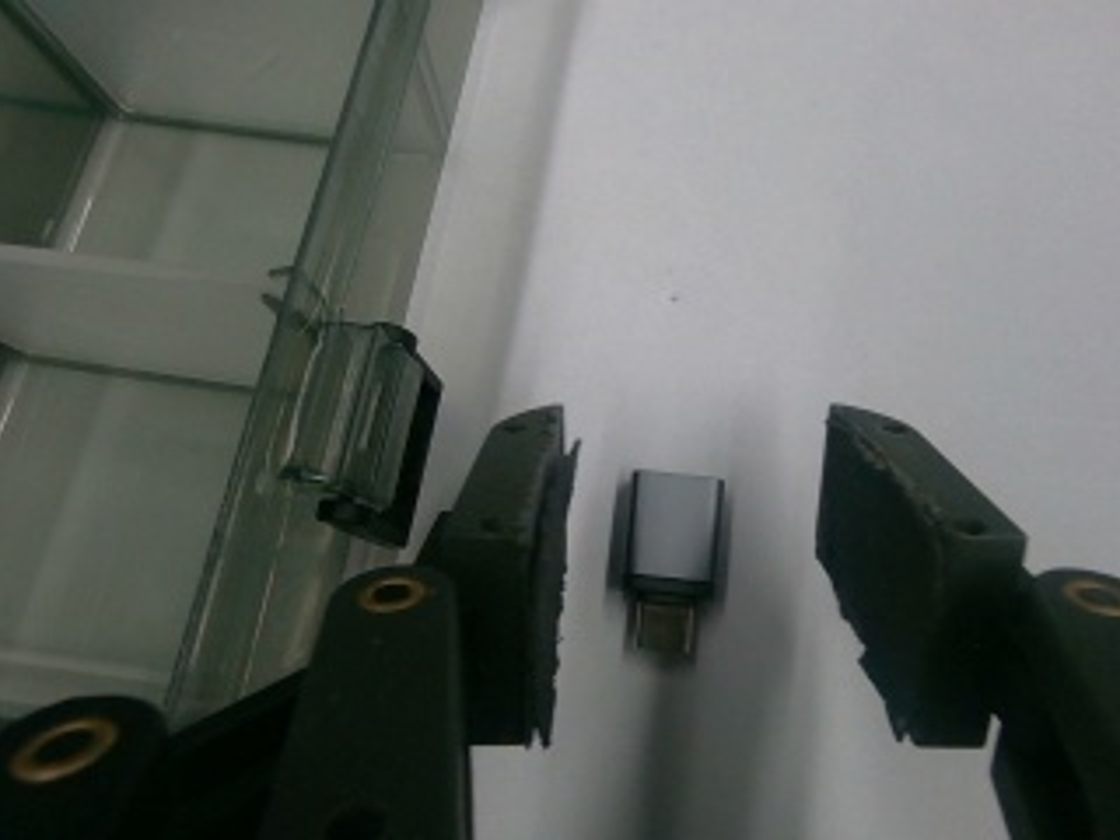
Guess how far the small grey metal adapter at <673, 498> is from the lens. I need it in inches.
4.6 in

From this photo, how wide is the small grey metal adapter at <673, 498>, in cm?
1.3 cm

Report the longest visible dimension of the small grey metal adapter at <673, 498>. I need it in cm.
2.7 cm

